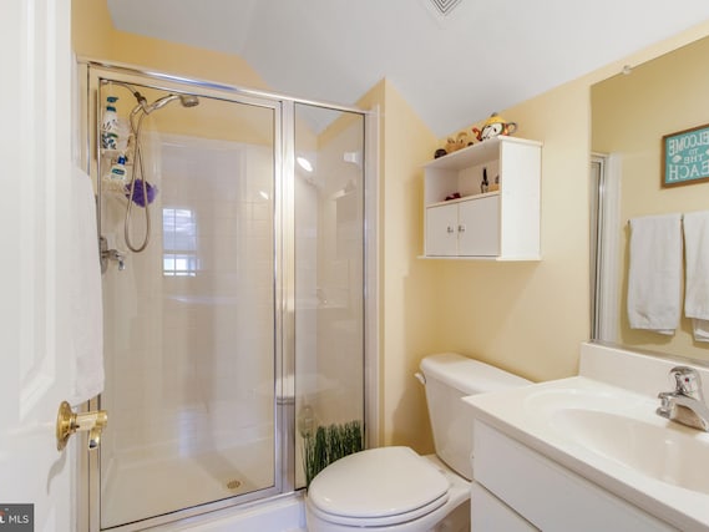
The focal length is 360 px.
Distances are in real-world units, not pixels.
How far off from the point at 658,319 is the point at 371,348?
1151 mm

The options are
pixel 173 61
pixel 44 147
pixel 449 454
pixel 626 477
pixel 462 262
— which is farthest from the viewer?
pixel 173 61

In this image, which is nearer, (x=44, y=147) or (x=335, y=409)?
(x=44, y=147)

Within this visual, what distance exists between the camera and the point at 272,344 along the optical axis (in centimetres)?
190

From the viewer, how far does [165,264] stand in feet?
6.55

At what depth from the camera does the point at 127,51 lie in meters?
2.07

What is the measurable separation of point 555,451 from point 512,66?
4.26ft

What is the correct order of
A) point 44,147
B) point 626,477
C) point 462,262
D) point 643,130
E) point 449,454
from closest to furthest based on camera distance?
point 44,147, point 626,477, point 643,130, point 449,454, point 462,262

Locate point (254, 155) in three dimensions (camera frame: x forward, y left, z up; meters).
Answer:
(1.99, 0.56, 0.62)

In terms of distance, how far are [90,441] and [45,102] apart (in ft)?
1.64

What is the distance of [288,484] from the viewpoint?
5.62ft

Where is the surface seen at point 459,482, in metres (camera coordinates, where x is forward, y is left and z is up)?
(1.40, -0.40, -0.84)

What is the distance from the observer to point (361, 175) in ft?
6.26

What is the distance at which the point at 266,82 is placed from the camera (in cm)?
236

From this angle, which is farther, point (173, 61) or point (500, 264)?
point (173, 61)

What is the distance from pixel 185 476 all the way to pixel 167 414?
13.7 inches

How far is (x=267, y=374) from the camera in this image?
6.62ft

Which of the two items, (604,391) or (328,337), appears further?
(328,337)

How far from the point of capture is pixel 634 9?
1031 millimetres

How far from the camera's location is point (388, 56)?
1.66m

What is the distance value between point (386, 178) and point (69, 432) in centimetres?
154

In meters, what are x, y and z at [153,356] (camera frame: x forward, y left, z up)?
(2.00, 1.13, -0.51)

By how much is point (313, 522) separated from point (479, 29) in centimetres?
184
